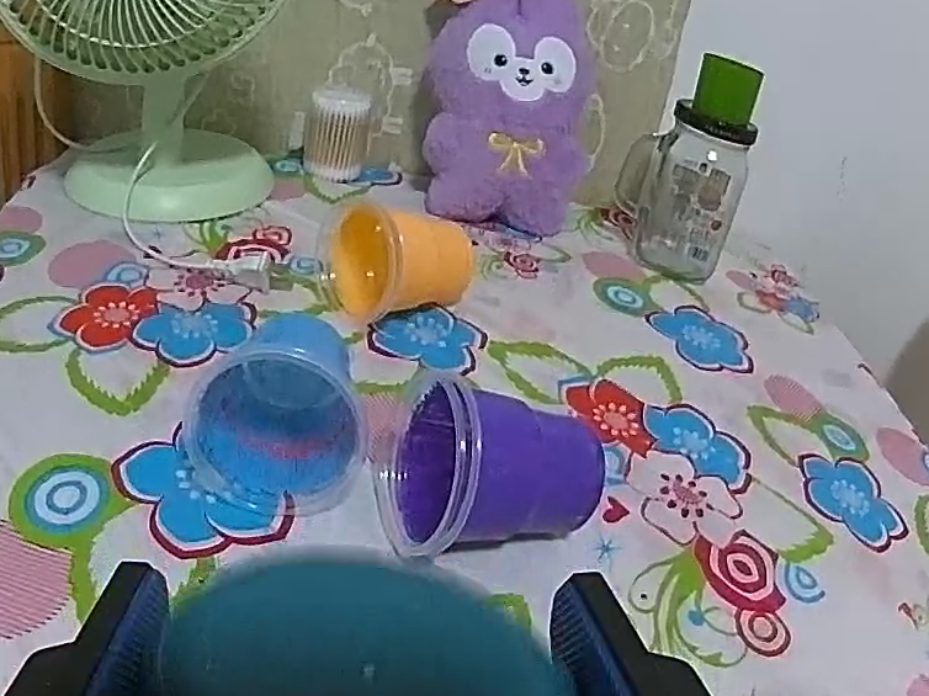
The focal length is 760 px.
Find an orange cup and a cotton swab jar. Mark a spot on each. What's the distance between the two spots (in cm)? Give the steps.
Orange cup: pixel (397, 258), depth ≈ 42.1 cm
Cotton swab jar: pixel (341, 132), depth ≈ 63.6 cm
Gap across the image ≈ 15.1 cm
Depth gap = 63.6 - 42.1 = 21.5 cm
Straight-line distance = √(gap across the image² + depth gap²) = √(15.1² + 21.5²) = 26.3 cm
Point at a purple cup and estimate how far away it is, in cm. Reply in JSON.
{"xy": [489, 465], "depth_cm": 28.5}
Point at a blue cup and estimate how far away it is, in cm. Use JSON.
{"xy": [280, 415], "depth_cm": 35.9}
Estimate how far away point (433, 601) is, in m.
0.10
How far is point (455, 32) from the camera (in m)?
0.58
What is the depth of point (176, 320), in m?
0.44
